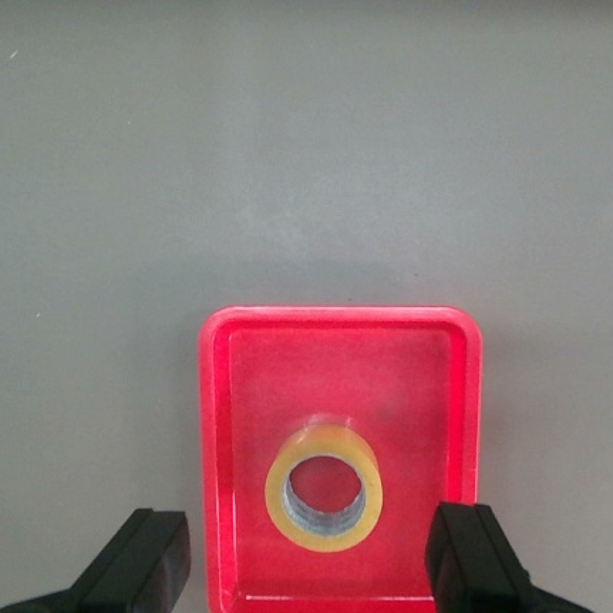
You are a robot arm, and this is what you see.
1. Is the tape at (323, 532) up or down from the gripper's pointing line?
down
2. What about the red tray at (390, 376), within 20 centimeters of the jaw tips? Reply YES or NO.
NO
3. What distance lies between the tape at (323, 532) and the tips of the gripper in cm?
38.3 centimeters
